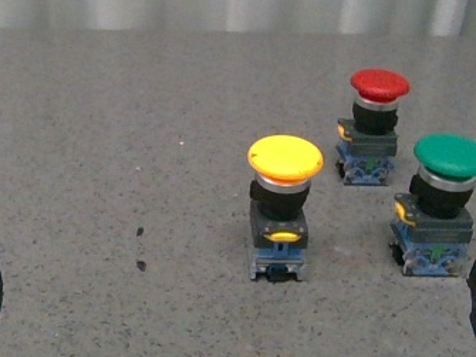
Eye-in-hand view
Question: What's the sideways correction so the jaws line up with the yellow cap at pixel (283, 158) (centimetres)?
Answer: right 4.8

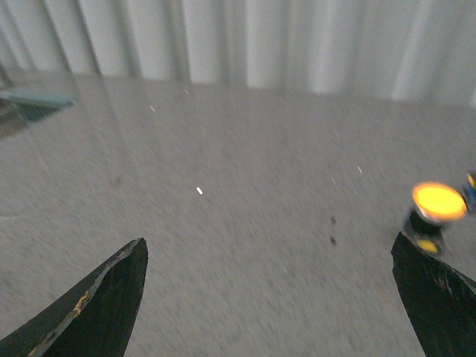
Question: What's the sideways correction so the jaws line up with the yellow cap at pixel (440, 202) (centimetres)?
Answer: right 16.1

